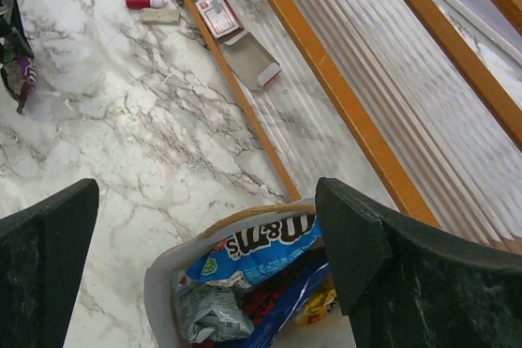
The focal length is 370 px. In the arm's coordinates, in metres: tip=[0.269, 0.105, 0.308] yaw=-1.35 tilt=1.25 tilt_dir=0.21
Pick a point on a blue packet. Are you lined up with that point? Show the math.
Blue packet: at (246, 259)
Going straight down, the gripper lands at: (207, 248)
Error right in the image ≈ 0.030 m
Error up in the image ≈ -0.020 m
Image right, in the arm's axes = (cos(yaw), sin(yaw)) = (cos(-1.35), sin(-1.35)) = (0.219, -0.976)
Image up, in the arm's axes = (-sin(yaw), cos(yaw)) = (0.976, 0.219)
Move = error right * image right + error up * image up = 0.030 * (0.219, -0.976) + (-0.020) * (0.976, 0.219) = (-0.013, -0.034) m
Goal = tip + move = (0.269, 0.105) + (-0.013, -0.034) = (0.256, 0.071) m
Distance to move = sqrt((-0.013)^2 + (-0.034)^2) = 0.036 m
Lined up (within 0.02 m)? 0.036 >= 0.02, so no
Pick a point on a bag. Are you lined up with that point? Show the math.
Bag: at (325, 340)
Going straight down, the gripper lands at: (207, 248)
Error right in the image ≈ 0.087 m
Error up in the image ≈ -0.078 m
Image right, in the arm's axes = (cos(yaw), sin(yaw)) = (cos(-1.35), sin(-1.35)) = (0.219, -0.976)
Image up, in the arm's axes = (-sin(yaw), cos(yaw)) = (0.976, 0.219)
Move = error right * image right + error up * image up = 0.087 * (0.219, -0.976) + (-0.078) * (0.976, 0.219) = (-0.057, -0.102) m
Goal = tip + move = (0.269, 0.105) + (-0.057, -0.102) = (0.212, 0.003) m
Distance to move = sqrt((-0.057)^2 + (-0.102)^2) = 0.117 m
Lined up (within 0.02 m)? 0.117 >= 0.02, so no
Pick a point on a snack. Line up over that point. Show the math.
Snack: at (208, 311)
Going straight down, the gripper lands at: (207, 248)
Error right in the image ≈ 0.001 m
Error up in the image ≈ -0.059 m
Image right, in the arm's axes = (cos(yaw), sin(yaw)) = (cos(-1.35), sin(-1.35)) = (0.219, -0.976)
Image up, in the arm's axes = (-sin(yaw), cos(yaw)) = (0.976, 0.219)
Move = error right * image right + error up * image up = 0.001 * (0.219, -0.976) + (-0.059) * (0.976, 0.219) = (-0.057, -0.014) m
Goal = tip + move = (0.269, 0.105) + (-0.057, -0.014) = (0.212, 0.091) m
Distance to move = sqrt((-0.057)^2 + (-0.014)^2) = 0.059 m
Lined up already (within 0.02 m)? 0.059 >= 0.02, so no
